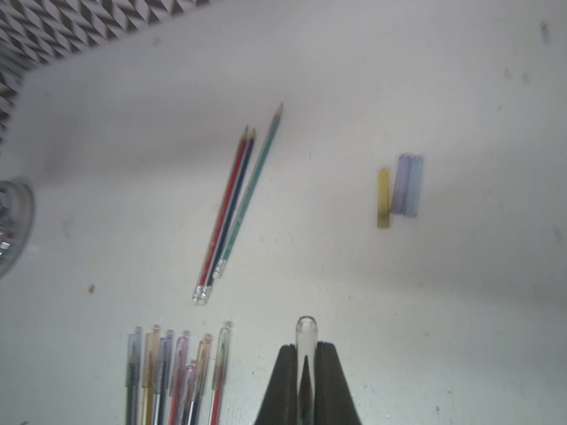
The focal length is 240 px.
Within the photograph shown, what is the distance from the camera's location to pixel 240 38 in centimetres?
32.5

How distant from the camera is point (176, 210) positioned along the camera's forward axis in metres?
0.284

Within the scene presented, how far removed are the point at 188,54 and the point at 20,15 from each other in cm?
29.5

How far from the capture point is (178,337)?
9.37 inches

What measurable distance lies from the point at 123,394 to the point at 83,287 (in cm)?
13.6

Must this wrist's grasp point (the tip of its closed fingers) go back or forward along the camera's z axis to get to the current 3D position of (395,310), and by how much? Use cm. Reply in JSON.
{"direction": "forward", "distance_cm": 8.4}

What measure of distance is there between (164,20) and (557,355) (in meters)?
0.579

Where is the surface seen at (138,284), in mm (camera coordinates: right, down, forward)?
(-165, 78, 276)

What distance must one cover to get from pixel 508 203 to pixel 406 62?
15.1 centimetres

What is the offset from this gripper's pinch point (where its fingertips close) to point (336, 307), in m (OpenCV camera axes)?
(0.039, 0.020, 0.100)

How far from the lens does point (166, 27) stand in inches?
15.67

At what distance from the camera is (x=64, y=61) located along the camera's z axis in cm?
47.9

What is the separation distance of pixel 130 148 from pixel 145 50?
16.6cm

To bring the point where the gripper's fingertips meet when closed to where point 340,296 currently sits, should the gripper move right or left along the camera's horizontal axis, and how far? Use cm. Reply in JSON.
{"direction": "right", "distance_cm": 4.2}

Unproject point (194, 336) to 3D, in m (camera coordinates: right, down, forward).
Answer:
(-0.087, 0.115, 0.232)

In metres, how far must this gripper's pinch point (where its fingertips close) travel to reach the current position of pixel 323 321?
0.109

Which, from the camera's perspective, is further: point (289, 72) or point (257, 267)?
point (289, 72)

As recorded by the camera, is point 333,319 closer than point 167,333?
Yes

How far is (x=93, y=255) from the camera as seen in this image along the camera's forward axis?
31.6 cm

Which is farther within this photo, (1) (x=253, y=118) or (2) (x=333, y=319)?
(1) (x=253, y=118)

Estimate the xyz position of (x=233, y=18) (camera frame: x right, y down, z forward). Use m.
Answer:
(-0.068, -0.250, 0.342)

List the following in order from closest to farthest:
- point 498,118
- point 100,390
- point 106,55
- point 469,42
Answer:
point 498,118 → point 469,42 → point 100,390 → point 106,55

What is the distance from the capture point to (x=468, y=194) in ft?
0.591

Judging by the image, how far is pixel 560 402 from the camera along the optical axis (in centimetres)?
13.1

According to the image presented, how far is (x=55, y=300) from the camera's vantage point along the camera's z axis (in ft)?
1.050

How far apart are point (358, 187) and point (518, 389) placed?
169 mm

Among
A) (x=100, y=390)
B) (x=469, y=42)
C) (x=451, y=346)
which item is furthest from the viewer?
(x=100, y=390)
